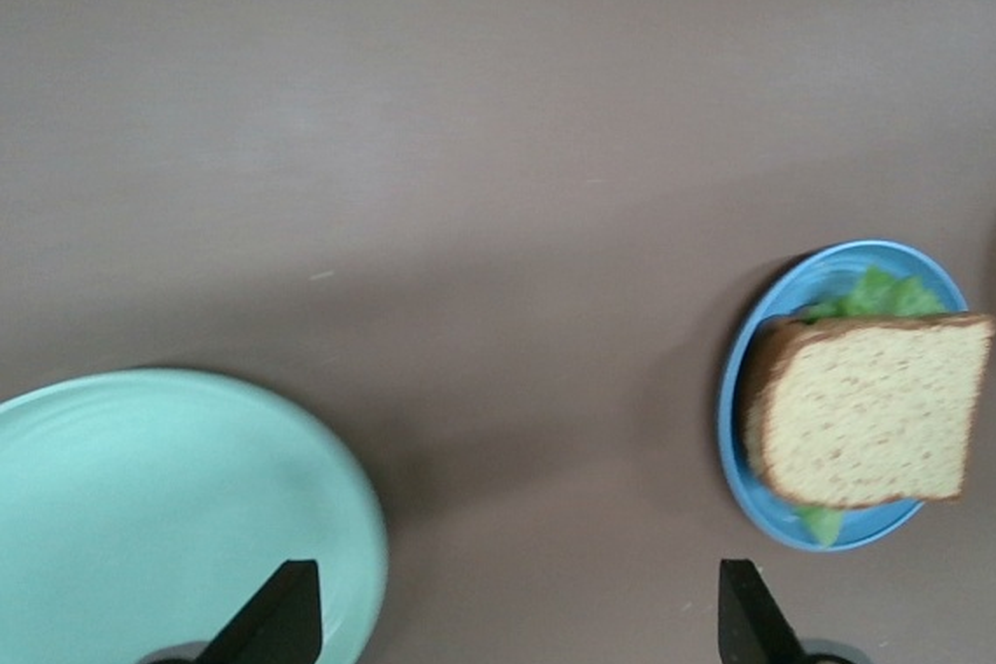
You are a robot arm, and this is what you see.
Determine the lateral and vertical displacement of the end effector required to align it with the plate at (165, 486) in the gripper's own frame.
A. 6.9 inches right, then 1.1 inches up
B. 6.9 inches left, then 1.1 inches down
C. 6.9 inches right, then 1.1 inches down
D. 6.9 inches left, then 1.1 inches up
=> B
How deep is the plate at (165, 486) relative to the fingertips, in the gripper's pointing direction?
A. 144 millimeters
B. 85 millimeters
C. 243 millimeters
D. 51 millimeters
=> A
